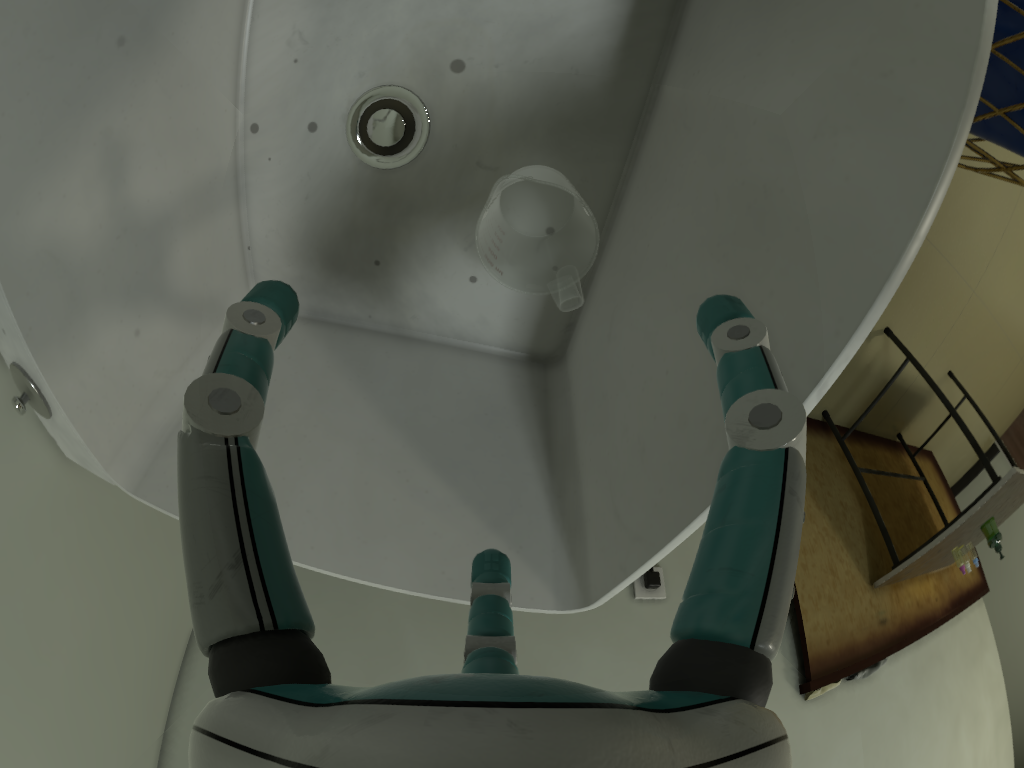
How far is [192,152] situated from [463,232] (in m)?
0.313

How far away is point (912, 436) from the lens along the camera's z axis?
1375 millimetres

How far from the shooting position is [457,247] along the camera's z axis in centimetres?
41.6

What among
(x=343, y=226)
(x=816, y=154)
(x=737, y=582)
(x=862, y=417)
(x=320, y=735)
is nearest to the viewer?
(x=320, y=735)

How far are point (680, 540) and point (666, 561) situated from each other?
80.2 centimetres

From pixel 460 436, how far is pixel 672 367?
0.780 ft

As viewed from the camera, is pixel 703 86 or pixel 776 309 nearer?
pixel 776 309

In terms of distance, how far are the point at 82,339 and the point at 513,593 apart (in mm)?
438

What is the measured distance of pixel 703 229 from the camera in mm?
217

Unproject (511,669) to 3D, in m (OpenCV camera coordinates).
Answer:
(0.000, 0.090, 0.103)

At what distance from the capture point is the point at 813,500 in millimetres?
1007

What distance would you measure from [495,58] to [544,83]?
0.052 m

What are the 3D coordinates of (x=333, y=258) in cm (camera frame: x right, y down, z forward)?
(-21.4, -15.0, 42.7)

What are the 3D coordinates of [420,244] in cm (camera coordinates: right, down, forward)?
(-10.1, -15.5, 41.5)

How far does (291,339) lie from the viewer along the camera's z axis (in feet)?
1.469

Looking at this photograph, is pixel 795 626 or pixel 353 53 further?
pixel 795 626

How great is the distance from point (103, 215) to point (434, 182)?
32.6 centimetres

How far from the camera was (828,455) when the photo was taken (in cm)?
117.9

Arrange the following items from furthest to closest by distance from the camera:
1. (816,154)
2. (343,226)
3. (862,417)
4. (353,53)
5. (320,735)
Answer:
(862,417) > (343,226) > (353,53) > (816,154) > (320,735)

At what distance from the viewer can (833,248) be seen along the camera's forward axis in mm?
116

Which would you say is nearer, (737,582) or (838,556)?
(737,582)

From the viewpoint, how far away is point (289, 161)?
34.5 cm

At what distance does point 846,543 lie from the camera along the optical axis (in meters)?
0.903
